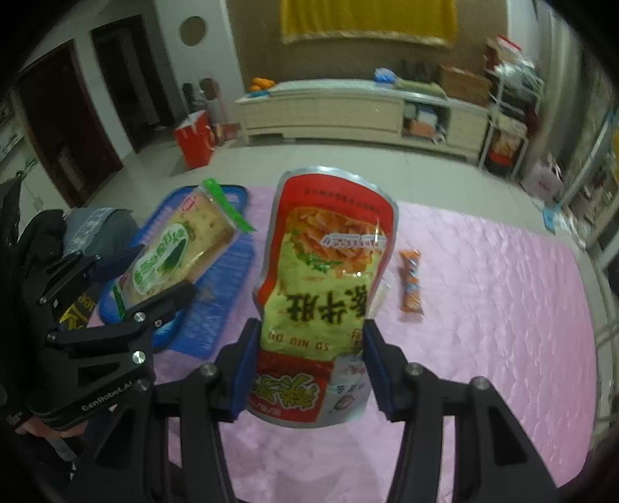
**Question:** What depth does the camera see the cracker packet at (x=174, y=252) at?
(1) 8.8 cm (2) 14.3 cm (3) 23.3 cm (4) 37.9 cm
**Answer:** (2)

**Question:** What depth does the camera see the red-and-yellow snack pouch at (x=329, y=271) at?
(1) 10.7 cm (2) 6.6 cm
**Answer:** (1)

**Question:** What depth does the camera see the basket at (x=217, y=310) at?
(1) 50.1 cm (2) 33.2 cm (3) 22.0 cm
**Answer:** (2)

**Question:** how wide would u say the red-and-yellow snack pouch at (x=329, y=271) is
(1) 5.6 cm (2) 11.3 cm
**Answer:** (1)

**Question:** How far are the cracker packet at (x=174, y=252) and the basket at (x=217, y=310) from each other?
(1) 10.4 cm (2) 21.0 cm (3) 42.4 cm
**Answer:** (2)

